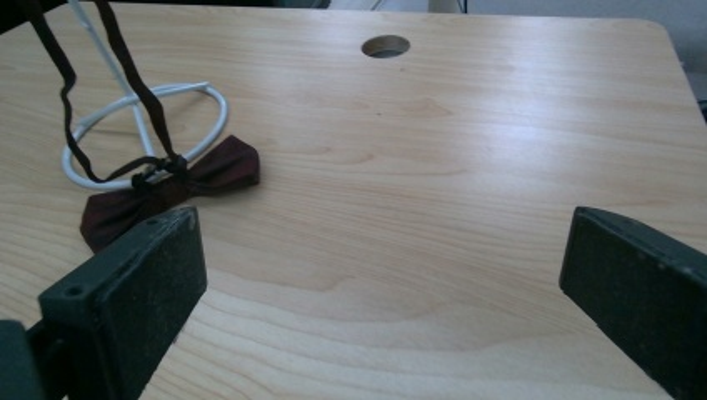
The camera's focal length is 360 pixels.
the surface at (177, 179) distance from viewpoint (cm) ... 24.1
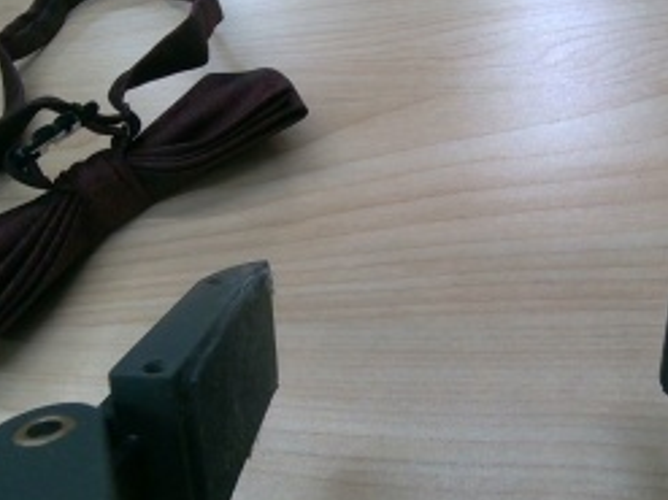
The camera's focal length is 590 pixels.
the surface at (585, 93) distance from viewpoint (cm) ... 16.9
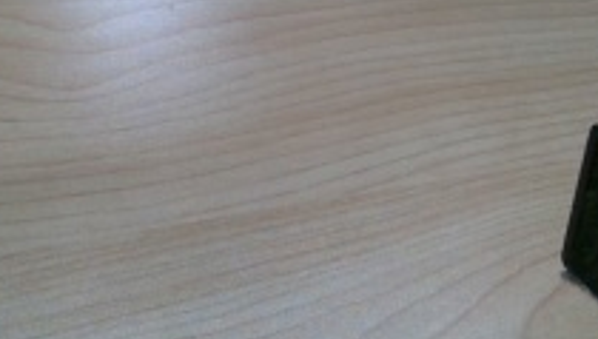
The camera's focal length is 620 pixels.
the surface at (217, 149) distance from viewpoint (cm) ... 16.2
